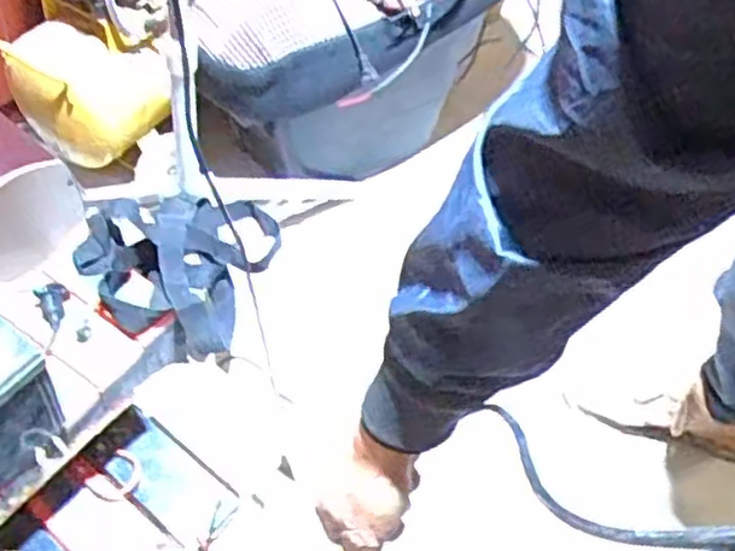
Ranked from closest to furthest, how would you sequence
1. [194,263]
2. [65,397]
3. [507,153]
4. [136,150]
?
1. [507,153]
2. [65,397]
3. [194,263]
4. [136,150]

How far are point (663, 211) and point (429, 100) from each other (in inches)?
40.31

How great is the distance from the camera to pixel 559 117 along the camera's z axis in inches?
13.23

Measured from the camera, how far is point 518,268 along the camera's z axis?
38.7 centimetres

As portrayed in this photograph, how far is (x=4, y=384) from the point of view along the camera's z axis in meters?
0.75

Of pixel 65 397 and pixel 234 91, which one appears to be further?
pixel 234 91

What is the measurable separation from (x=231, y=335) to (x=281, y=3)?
44.2 centimetres

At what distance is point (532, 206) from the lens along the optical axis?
38.3 centimetres

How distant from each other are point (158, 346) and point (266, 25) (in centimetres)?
43.6

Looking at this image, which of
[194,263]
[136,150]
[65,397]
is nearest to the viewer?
[65,397]

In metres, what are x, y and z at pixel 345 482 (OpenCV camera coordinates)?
(-0.029, 0.275, 1.091)

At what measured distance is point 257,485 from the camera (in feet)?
3.30

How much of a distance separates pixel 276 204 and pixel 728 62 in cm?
101.1

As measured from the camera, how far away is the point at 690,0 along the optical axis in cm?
27.7

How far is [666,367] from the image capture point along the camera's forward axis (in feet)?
3.53

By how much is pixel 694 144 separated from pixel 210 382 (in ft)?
2.52

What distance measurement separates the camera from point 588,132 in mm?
328

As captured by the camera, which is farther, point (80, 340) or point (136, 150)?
point (136, 150)

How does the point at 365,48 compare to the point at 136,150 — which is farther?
the point at 136,150

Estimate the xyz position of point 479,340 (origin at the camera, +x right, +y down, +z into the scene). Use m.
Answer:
(0.059, 0.034, 0.438)

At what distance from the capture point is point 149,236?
1019mm

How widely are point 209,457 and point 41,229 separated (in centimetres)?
39.2

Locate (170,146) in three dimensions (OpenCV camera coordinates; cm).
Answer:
(-30.6, -20.1, 126.2)
